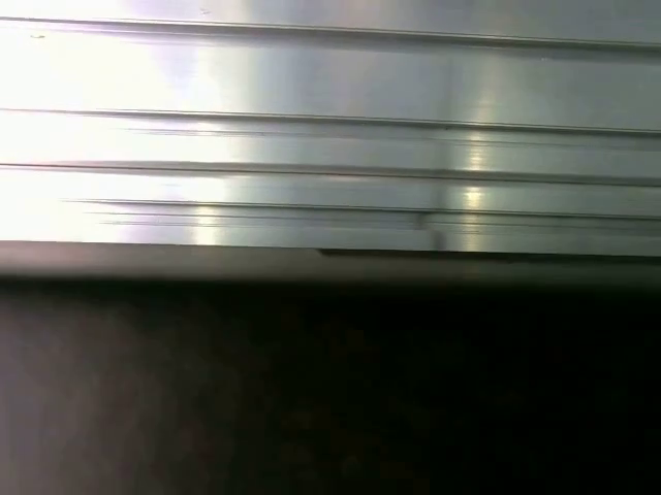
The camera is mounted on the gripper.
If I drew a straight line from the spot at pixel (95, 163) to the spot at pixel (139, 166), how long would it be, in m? 0.019 meters
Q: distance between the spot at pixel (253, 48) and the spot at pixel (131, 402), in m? 0.154 meters
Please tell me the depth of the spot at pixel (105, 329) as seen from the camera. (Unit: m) 0.158 meters
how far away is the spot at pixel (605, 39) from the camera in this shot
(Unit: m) 0.175 meters
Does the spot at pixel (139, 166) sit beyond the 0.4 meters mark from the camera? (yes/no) no
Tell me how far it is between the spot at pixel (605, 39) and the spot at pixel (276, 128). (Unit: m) 0.147 meters
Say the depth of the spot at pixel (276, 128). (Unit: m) 0.177 meters
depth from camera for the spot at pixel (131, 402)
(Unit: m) 0.158 meters
